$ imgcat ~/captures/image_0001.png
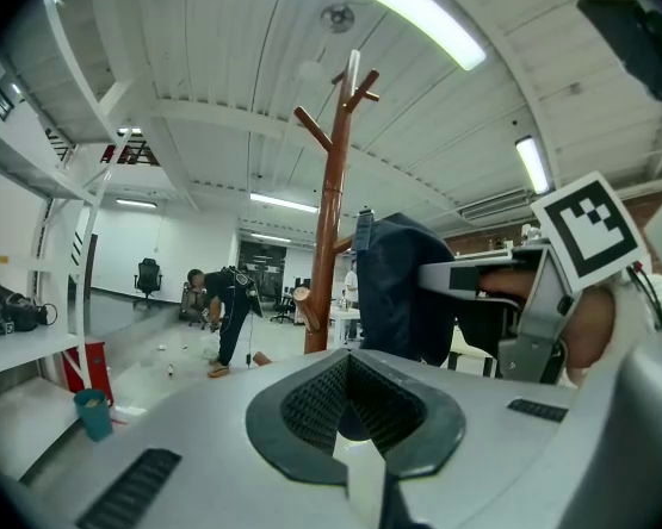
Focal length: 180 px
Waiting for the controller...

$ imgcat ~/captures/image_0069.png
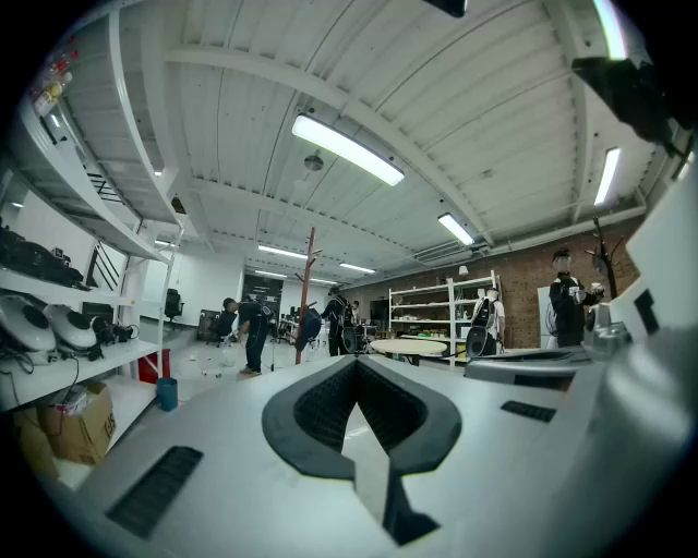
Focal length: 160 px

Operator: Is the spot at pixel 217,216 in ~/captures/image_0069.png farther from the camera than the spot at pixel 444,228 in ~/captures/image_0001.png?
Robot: no
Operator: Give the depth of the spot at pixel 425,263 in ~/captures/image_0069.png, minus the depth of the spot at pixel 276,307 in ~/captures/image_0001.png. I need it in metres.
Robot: -0.77 meters
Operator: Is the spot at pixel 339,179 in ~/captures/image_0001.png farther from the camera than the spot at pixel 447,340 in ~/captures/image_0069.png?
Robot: no
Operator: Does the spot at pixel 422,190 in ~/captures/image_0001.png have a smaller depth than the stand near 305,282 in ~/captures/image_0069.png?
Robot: no
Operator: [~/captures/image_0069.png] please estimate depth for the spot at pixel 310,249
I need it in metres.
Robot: 1.11 meters
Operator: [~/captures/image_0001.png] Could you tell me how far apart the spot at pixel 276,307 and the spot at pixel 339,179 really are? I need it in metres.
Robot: 5.15 meters
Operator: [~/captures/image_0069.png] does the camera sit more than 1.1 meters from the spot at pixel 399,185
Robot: yes
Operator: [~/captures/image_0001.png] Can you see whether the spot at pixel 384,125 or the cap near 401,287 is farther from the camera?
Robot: the spot at pixel 384,125
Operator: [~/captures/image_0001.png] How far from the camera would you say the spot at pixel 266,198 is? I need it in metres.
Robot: 2.82 meters
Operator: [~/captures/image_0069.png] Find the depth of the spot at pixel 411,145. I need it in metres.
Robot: 1.35 meters
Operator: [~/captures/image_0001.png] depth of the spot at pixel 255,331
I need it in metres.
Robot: 3.52 meters
